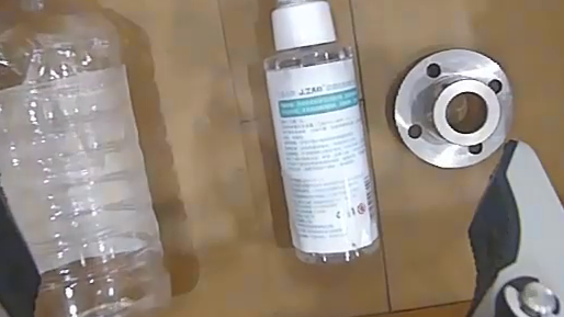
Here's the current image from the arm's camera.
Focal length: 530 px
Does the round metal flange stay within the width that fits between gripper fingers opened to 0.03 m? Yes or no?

No.

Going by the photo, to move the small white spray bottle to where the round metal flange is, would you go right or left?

Right.

